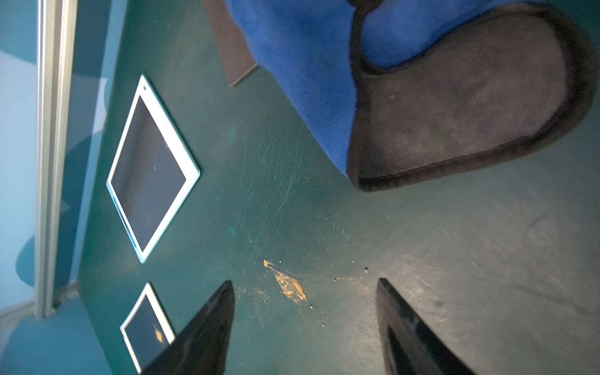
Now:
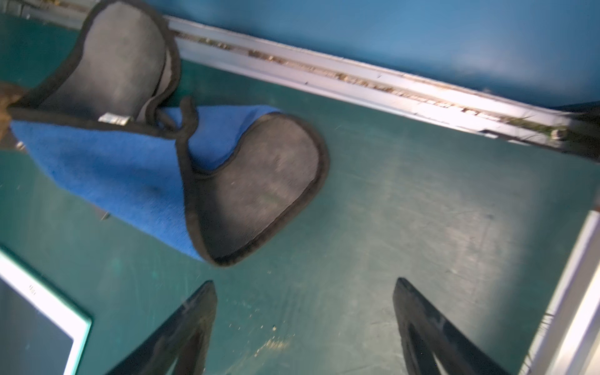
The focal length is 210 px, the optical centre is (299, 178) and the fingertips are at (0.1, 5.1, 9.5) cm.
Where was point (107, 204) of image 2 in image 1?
[276, 59]
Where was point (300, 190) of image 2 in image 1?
[494, 141]
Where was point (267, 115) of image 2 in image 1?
[507, 6]
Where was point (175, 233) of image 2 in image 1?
[336, 126]
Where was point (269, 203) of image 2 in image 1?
[431, 141]
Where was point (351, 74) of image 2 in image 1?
out of view
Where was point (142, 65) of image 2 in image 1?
out of view
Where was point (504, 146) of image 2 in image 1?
out of view
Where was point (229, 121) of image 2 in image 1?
[433, 5]
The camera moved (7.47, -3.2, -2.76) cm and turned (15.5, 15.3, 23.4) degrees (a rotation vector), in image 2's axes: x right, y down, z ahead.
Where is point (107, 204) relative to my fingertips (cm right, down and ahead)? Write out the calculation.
In image 1: (276, 59)
Lens distortion: small
With the camera's turn undone = (276, 59) rotated by (-15.5, -15.3, -23.4) degrees = (188, 146)
Parallax in x = 188 − 107 = 81 px
Pixels from centre = 188 − 299 = -111 px
Depth = (focal length × move right − pixels from centre × move ahead) / parallax = (210 × 7.47 − (-111) × (-2.76)) / 81 = (1568.7 − 306.36) / 81 = 1262.34 / 81 = 15.6 cm
Right of the camera = (x − centre x) × depth / focal length = (107 − 299) × 15.6 / 210 = -14.3 cm
Down from the camera = (y − centre y) × depth / focal length = (204 − 178) × 15.6 / 210 = 1.9 cm
From the fingertips = (right, down, depth) − fingertips = (-14.3, 1.9, 15.6) − (0.1, 5.1, 9.5) = (-14.4, -3.2, 6.1) cm
Would closing now pinch that exact spot? no
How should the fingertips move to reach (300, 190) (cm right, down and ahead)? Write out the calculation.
In image 1: (494, 141)
Lens distortion: small
With the camera's turn undone = (494, 141) rotated by (-15.5, -15.3, -23.4) degrees = (391, 149)
Parallax in x = 391 − 300 = 91 px
Pixels from centre = 391 − 299 = 92 px
Depth = (focal length × move right − pixels from centre × move ahead) / parallax = (210 × 7.47 − 92 × (-2.76)) / 91 = (1568.7 − (-253.92)) / 91 = 1822.62 / 91 = 20.0 cm
Right of the camera = (x − centre x) × depth / focal length = (300 − 299) × 20.0 / 210 = 0.1 cm
Down from the camera = (y − centre y) × depth / focal length = (190 − 178) × 20.0 / 210 = 1.1 cm
From the fingertips = (right, down, depth) − fingertips = (0.1, 1.1, 20.0) − (0.1, 5.1, 9.5) = (0.0, -4.0, 10.5) cm
Would closing now pinch that exact spot? no
